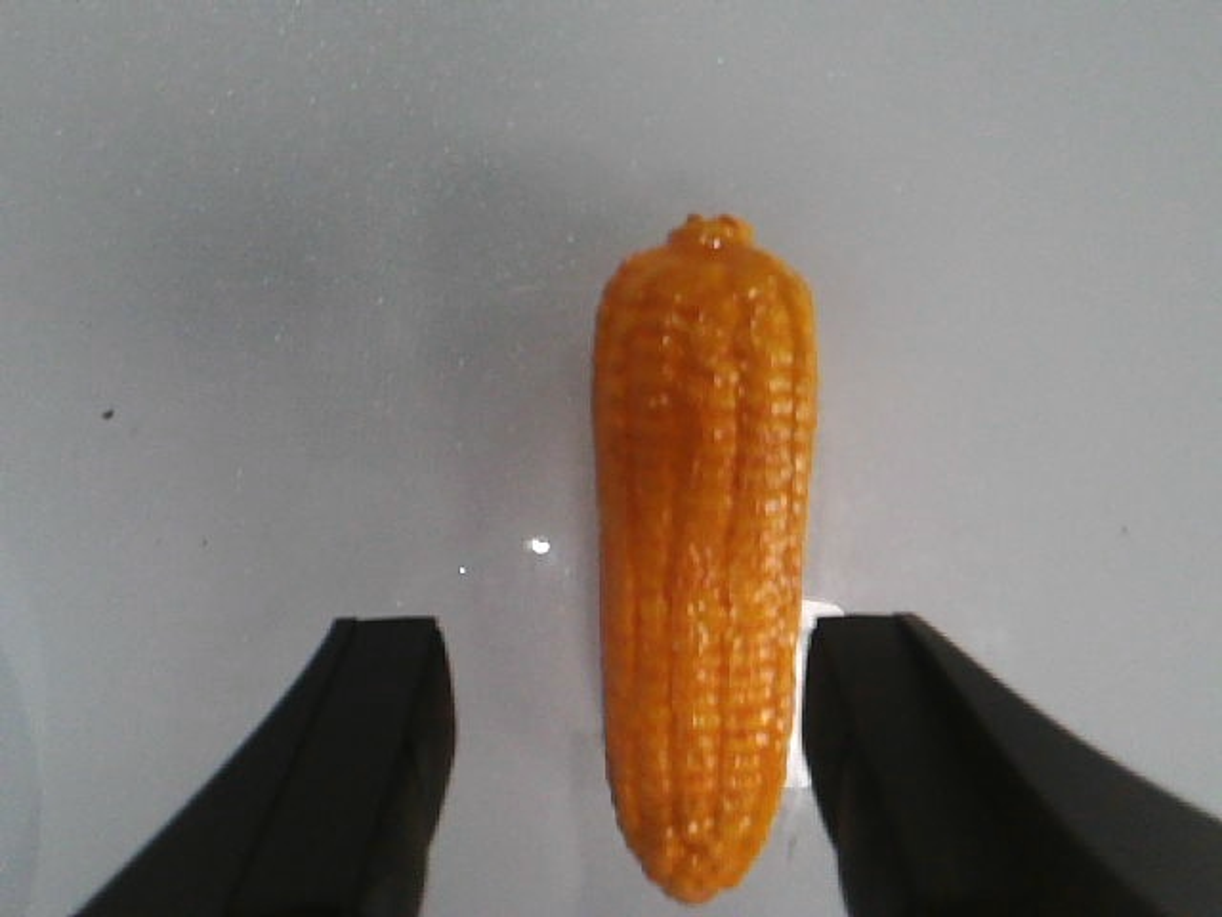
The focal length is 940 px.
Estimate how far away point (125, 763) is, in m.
0.22
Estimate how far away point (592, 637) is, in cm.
21.6
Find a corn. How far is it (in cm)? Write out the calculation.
Position in the image: (707, 323)
Endpoints: (602, 559), (802, 559)
Span in pixels = 802 - 602 = 200 px
Real span ≈ 3.7 cm
Distance from the camera = focal length * real span / span in pixels = 940 * 3.7 / 200 = 17.4 cm
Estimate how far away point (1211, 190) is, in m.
0.21
